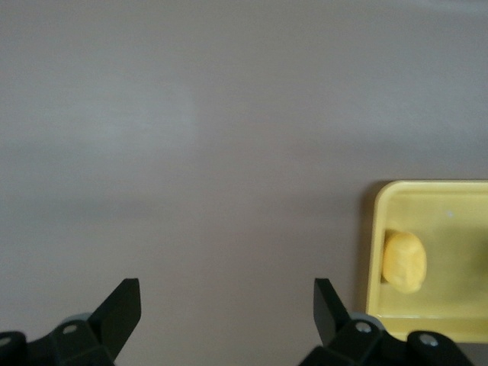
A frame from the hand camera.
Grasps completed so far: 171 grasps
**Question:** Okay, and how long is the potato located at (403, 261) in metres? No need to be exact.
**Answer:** 0.09 meters

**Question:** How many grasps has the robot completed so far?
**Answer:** The robot has completed 171 grasps so far.

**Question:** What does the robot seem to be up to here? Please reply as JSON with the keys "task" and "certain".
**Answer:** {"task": "possibly picking up or having just placed a rounded yellow item in a tray", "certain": false}

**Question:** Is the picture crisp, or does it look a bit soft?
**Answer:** It looks a bit soft, with fairly dim, muted lighting.

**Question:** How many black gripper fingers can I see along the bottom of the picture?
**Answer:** There are two black gripper fingers.

